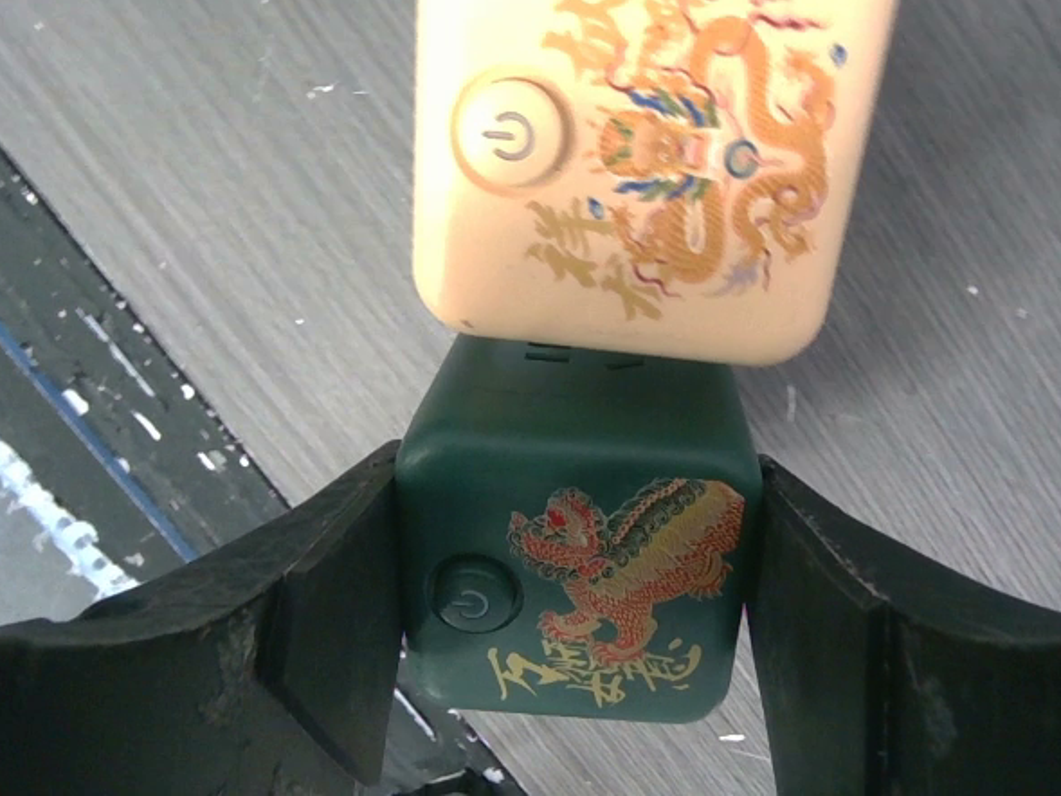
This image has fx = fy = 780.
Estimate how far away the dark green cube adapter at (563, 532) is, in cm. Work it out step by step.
True size ≈ 5.4 cm
Edge pixels: (398, 514), (752, 554)
Size in pixels = sqrt((752 - 398)^2 + (554 - 514)^2) = 356 px
Distance = focal length * true size / size in pixels = 780 * 5.4 / 356 = 11.8 cm
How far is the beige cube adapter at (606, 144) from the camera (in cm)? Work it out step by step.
True size ≈ 5.4 cm
Edge pixels: (415, 141), (861, 149)
Size in pixels = sqrt((861 - 415)^2 + (149 - 141)^2) = 446 px
Distance = focal length * true size / size in pixels = 780 * 5.4 / 446 = 9.4 cm
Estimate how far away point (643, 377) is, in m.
0.129
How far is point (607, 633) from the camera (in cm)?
12.4
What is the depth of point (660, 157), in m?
0.093
